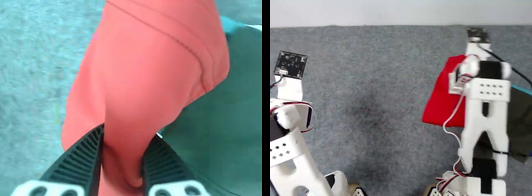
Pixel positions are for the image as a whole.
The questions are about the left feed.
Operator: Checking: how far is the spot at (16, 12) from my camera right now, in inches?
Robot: About 9.5 inches.
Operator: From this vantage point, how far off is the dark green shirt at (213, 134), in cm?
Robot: About 20.7 centimeters.
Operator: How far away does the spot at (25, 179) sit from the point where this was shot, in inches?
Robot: About 10.6 inches.
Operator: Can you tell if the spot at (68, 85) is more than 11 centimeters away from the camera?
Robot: Yes.
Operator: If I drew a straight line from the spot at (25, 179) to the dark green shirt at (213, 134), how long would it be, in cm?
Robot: About 26.7 centimeters.
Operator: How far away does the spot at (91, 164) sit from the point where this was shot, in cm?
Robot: About 9.0 centimeters.
